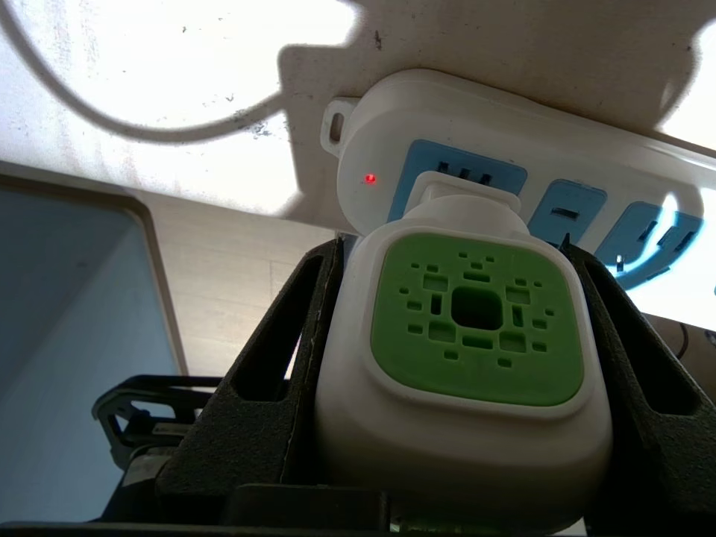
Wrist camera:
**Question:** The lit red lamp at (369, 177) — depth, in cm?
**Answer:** Close to 13.7 cm.

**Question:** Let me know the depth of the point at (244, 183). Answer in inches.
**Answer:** It's about 7.3 in away.

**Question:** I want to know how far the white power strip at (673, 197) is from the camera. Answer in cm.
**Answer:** About 12.6 cm from the camera.

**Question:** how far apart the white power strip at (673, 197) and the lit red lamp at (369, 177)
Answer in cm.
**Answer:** It comes to 8.5 cm.

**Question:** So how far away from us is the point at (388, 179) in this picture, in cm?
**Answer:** 13.6 cm from the camera.

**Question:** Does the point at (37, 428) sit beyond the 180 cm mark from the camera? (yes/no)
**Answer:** no

